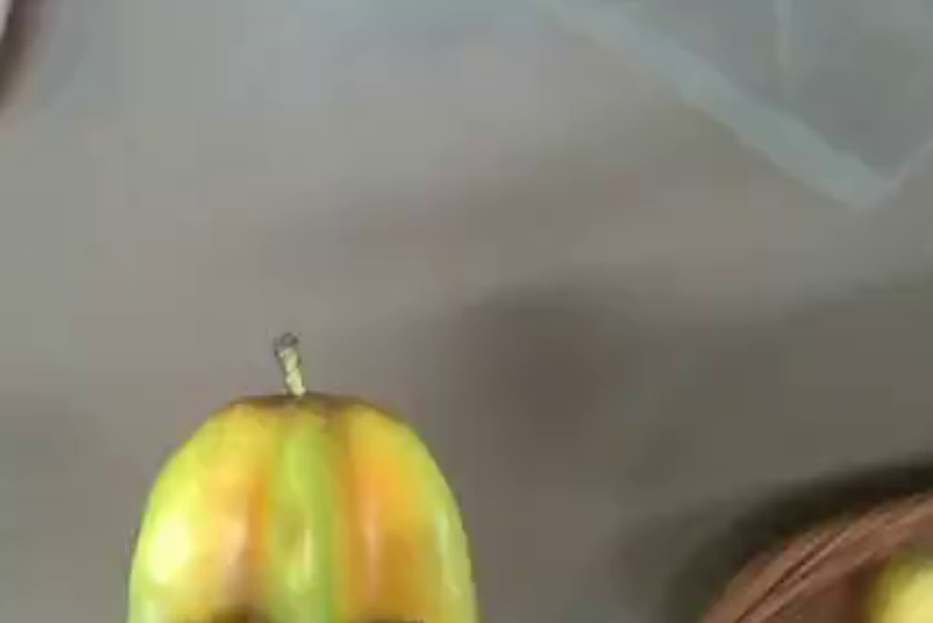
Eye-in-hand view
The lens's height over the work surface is 39.3 centimeters.
